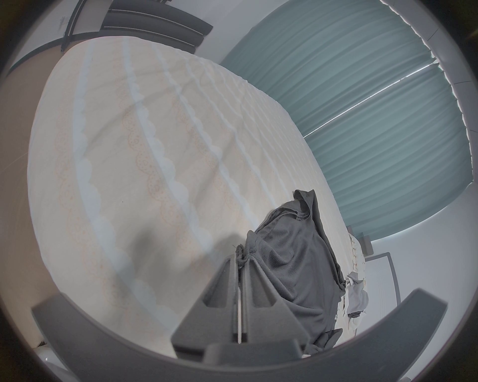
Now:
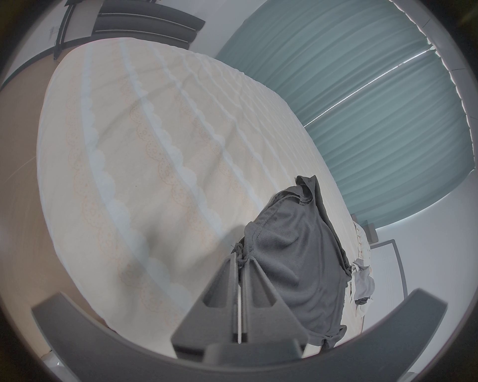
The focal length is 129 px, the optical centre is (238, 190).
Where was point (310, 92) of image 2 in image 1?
[312, 103]
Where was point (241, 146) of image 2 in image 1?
[239, 159]
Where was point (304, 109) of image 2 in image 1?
[305, 119]
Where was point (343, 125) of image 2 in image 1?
[343, 137]
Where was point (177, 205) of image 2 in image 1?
[166, 224]
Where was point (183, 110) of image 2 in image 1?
[180, 118]
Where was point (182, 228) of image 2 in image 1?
[170, 249]
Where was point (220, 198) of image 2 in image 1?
[213, 216]
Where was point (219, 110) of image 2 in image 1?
[219, 118]
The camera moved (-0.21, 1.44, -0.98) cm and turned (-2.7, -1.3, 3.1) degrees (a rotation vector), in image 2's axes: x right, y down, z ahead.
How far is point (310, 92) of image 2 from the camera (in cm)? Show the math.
Match in image 1: (312, 103)
Lens distortion: too large to triangulate
Depth ~ 109.1 cm
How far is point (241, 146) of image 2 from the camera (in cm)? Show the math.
Match in image 1: (239, 159)
Lens distortion: small
Corrected for the turn = (239, 159) rotated by (2.7, 1.3, -3.1) degrees = (240, 152)
Shift in y = 152 - 146 = 6 px, too small to triangulate
Depth ~ 22.3 cm
